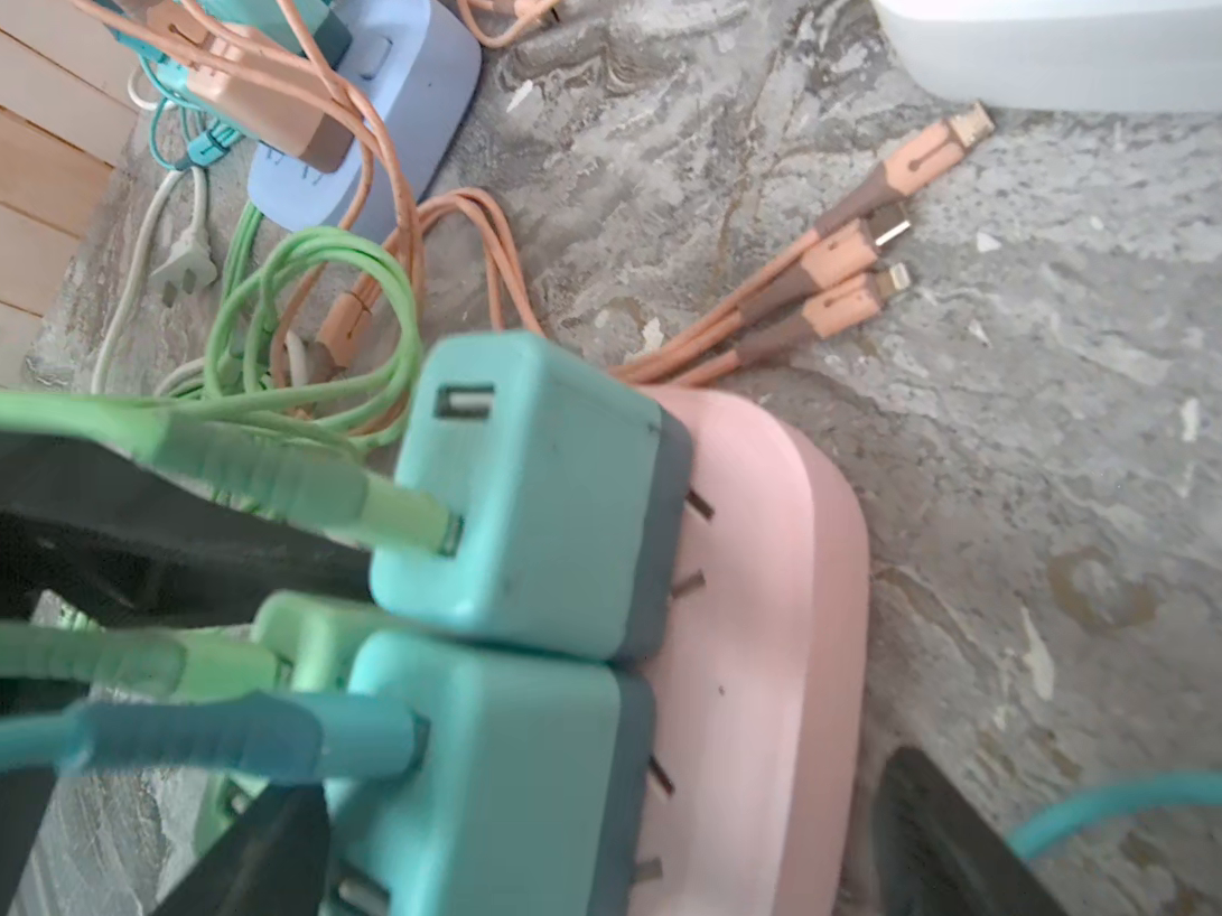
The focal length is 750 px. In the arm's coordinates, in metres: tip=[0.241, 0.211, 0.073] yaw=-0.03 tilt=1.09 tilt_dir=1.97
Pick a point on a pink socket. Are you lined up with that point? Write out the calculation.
Pink socket: pixel (761, 643)
Spot straight below the gripper: (693, 792)
Gap right in the picture ~ 0.012 m
Gap up in the picture ~ 0.018 m
Picture right, in the arm's axes = (cos(yaw), sin(yaw)) = (cos(-0.03), sin(-0.03)) = (1.000, -0.030)
Picture up, in the arm's axes = (-sin(yaw), cos(yaw)) = (0.030, 1.000)
Move = gap right * picture right + gap up * picture up = 0.012 * (1.000, -0.030) + 0.018 * (0.030, 1.000) = (0.013, 0.018) m
Target = tip + move = (0.241, 0.211) + (0.013, 0.018) = (0.254, 0.229) m
Length of the move = sqrt(0.013**2 + 0.018**2) = 0.022 m
Lined up (within 0.02 m)? 0.022 >= 0.02, so no
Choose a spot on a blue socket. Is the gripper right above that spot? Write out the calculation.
Blue socket: pixel (397, 72)
Spot straight below the gripper: (693, 792)
Gap right in the picture ~ -0.102 m
Gap up in the picture ~ 0.209 m
Picture right, in the arm's axes = (cos(yaw), sin(yaw)) = (cos(-0.03), sin(-0.03)) = (1.000, -0.030)
Picture up, in the arm's axes = (-sin(yaw), cos(yaw)) = (0.030, 1.000)
Move = gap right * picture right + gap up * picture up = -0.102 * (1.000, -0.030) + 0.209 * (0.030, 1.000) = (-0.096, 0.212) m
Target = tip + move = (0.241, 0.211) + (-0.096, 0.212) = (0.145, 0.423) m
Length of the move = sqrt((-0.096)**2 + 0.212**2) = 0.233 m
Lined up (within 0.02 m)? 0.233 >= 0.02, so no
